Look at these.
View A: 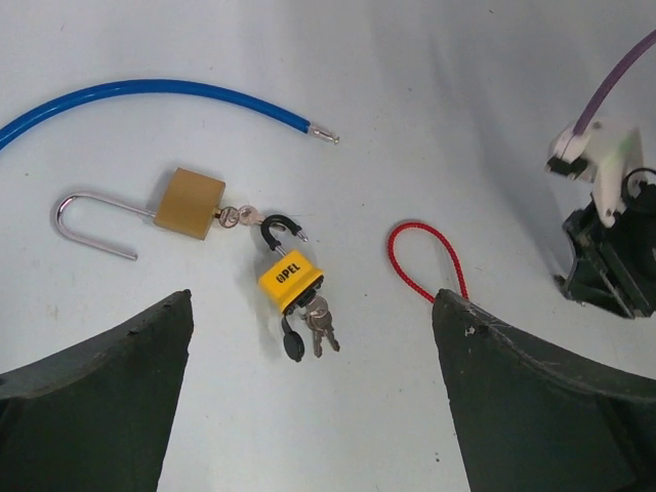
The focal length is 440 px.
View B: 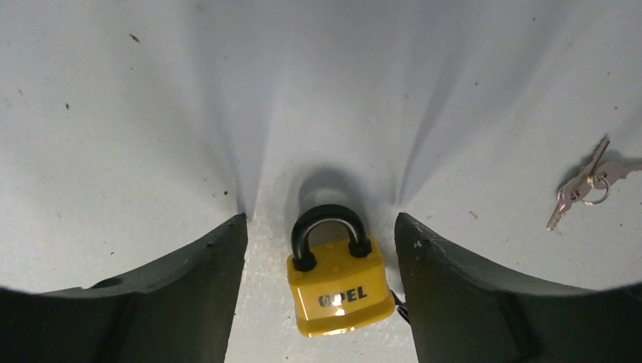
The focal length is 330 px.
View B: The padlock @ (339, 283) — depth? 14 centimeters
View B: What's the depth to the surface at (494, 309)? 6 centimeters
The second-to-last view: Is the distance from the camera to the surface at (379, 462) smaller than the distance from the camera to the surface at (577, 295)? yep
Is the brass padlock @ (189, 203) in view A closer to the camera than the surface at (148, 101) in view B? nope
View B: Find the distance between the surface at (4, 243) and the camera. 15 centimeters
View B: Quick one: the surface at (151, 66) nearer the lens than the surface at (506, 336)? nope
